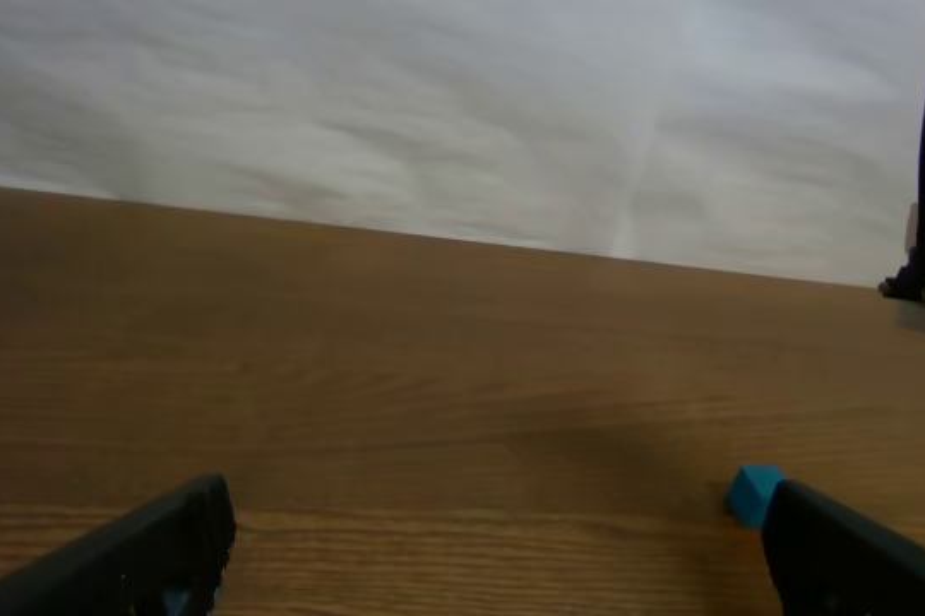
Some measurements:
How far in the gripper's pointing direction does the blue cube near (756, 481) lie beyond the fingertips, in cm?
approx. 19.8 cm
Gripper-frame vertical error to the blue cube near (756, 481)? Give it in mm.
down by 175 mm
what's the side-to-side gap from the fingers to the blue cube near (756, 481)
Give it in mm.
right by 152 mm
